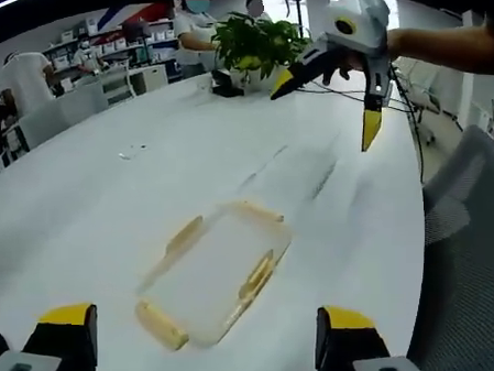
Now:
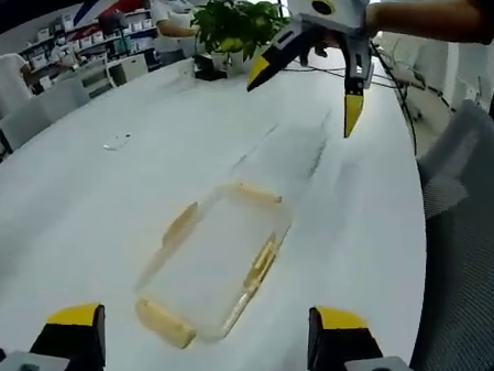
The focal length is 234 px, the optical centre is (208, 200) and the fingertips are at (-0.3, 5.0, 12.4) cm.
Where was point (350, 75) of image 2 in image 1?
[369, 92]
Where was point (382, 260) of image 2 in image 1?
[378, 281]
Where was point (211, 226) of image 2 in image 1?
[215, 239]
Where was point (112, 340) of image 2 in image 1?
[109, 340]
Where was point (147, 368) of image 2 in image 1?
[141, 367]
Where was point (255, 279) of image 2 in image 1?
[250, 292]
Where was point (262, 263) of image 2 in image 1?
[257, 278]
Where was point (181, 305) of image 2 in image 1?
[180, 311]
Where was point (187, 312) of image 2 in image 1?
[186, 318]
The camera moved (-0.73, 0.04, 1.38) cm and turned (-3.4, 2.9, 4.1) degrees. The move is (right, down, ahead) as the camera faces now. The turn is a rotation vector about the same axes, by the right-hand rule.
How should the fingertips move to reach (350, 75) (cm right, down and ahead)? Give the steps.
Match in image 1: (369, 92)
Lens distortion: too large to triangulate
Depth by eye ≈ 19.5 cm
Right of the camera ≈ 15.7 cm
Down from the camera ≈ -13.9 cm
From the fingertips = (right, down, depth) - fingertips = (15.7, -13.9, 19.5) - (-0.3, 5.0, 12.4) = (16.0, -18.9, 7.1) cm
Would closing now pinch that exact spot? no
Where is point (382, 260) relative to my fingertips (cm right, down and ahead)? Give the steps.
Match in image 1: (378, 281)
Lens distortion: significant, but it mostly cancels in the depth
With the camera's turn undone = (378, 281) rotated by (3.4, -2.9, -4.1) degrees = (362, 252)
Disparity in x = 362 - 382 = -20 px
Pixels from centre = 362 - 208 = 154 px
Depth = (focal length * move right - pixels from centre * move ahead) / disparity = (234 * (-0.73) - 154 * 1.38) / (-20) = (-170.82 - 212.52) / (-20) = -383.34 / (-20) = 19.2 cm
Right of the camera ≈ 18.5 cm
Down from the camera ≈ 6.4 cm
From the fingertips = (right, down, depth) - fingertips = (18.5, 6.4, 19.2) - (-0.3, 5.0, 12.4) = (18.8, 1.4, 6.8) cm
Would closing now pinch that exact spot? no
